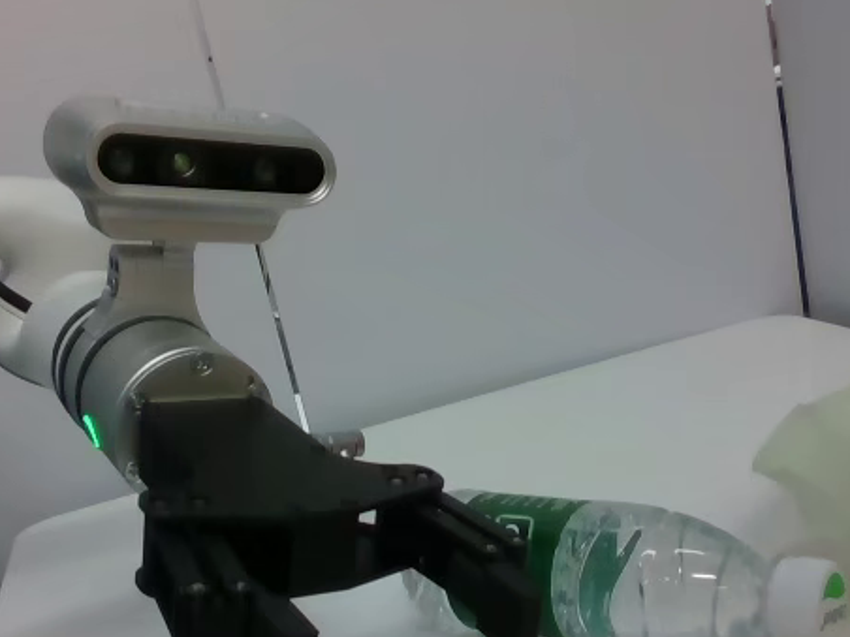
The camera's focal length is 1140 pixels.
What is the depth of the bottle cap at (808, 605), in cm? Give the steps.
True size ≈ 2.7 cm
Endpoints: (766, 605), (847, 605)
Size in pixels = 847 - 766 = 81 px
Distance = focal length × true size / size in pixels = 1140 × 2.7 / 81 = 38.0 cm
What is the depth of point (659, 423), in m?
0.714
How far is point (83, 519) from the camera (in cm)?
78.4
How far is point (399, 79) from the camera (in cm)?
80.5
